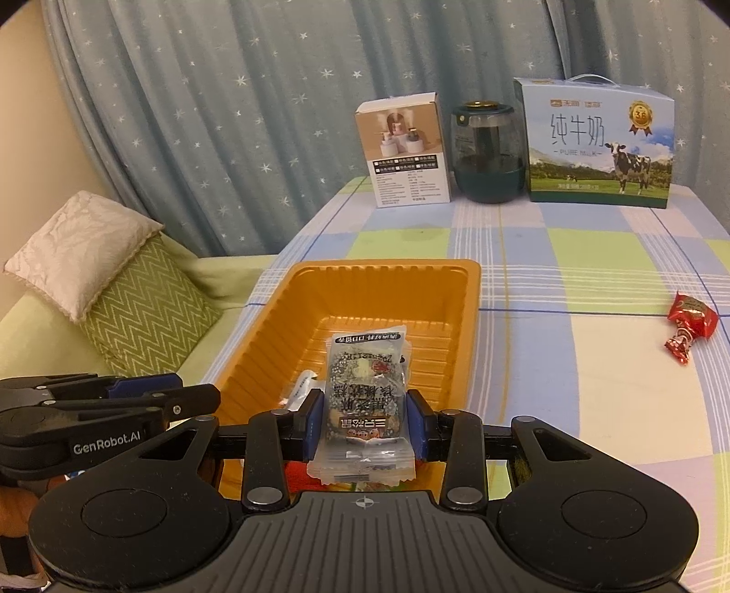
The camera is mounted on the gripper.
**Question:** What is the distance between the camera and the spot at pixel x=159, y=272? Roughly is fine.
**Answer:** The spot at pixel x=159, y=272 sits about 36 inches away.

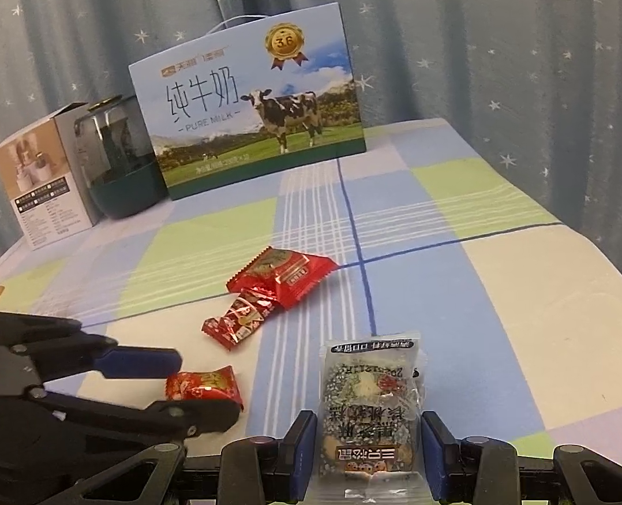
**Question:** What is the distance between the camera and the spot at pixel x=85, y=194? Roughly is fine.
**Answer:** The spot at pixel x=85, y=194 sits about 23 inches away.

